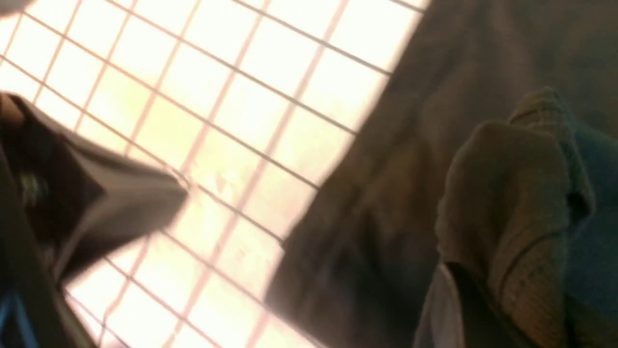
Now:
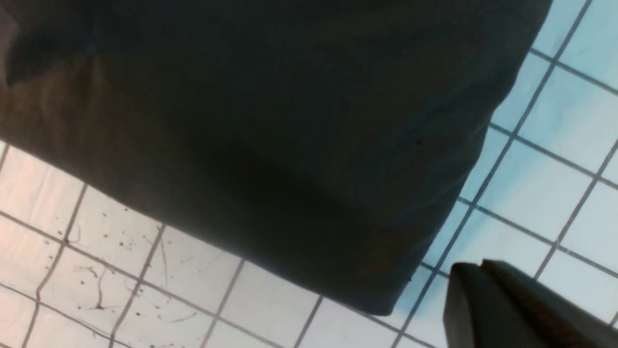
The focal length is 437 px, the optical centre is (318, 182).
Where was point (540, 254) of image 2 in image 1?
out of view
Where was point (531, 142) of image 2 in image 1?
out of view
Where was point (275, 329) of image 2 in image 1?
out of view
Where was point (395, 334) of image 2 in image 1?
out of view
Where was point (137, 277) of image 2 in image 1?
out of view
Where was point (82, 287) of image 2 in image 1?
out of view
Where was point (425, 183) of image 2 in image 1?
out of view
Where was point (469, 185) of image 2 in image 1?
out of view
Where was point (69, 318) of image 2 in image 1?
out of view
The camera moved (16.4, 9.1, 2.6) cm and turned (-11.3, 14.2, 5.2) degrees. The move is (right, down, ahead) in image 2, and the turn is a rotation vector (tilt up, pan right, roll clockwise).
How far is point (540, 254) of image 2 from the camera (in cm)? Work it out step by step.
Match in image 1: out of view, so can't triangulate
Depth: about 22.8 cm
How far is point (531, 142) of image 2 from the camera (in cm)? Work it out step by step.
Match in image 1: out of view, so can't triangulate
Depth: about 21.9 cm
